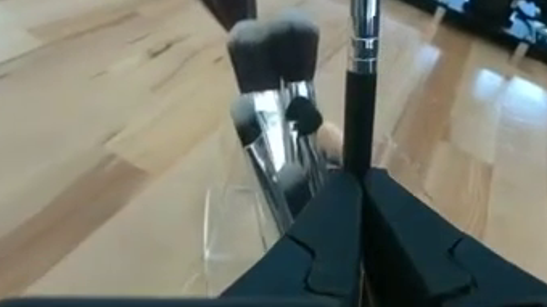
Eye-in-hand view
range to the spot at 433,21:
0.617 meters
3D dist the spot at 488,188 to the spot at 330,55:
0.182 meters
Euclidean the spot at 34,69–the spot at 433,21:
0.461 meters
